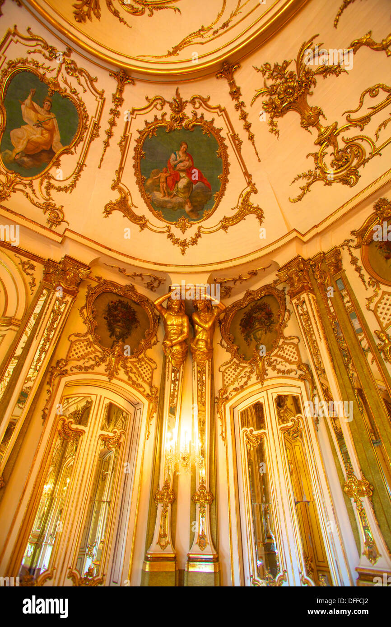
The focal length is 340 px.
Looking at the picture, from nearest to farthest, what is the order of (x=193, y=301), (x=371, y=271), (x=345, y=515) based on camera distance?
(x=345, y=515) < (x=371, y=271) < (x=193, y=301)

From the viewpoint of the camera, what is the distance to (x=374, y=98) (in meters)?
5.70

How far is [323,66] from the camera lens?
6.05m

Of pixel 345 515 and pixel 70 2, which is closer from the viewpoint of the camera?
pixel 345 515

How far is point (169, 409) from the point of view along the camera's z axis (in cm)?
687

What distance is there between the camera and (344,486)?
4.48m

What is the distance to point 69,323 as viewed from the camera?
6.73 m

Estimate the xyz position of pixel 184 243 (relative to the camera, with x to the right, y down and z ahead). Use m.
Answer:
(-0.26, -1.67, 8.10)

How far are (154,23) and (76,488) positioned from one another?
350 inches

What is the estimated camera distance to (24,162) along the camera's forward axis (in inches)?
263

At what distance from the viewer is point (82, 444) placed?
19.6 ft

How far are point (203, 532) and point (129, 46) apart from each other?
365 inches

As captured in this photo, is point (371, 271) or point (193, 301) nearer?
point (371, 271)

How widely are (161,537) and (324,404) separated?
3490mm

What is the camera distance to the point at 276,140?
23.0ft

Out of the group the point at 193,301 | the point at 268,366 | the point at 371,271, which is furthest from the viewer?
the point at 193,301

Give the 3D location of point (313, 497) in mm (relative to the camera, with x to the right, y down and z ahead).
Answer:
(1749, 2743, 5039)

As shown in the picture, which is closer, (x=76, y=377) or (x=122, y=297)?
(x=76, y=377)

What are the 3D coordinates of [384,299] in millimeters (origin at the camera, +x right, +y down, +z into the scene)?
(2885, -210, 5172)

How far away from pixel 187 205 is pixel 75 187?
2.49 meters

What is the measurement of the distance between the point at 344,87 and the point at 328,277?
3.35 metres

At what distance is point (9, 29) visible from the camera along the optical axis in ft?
19.3

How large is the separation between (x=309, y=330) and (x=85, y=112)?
623 centimetres
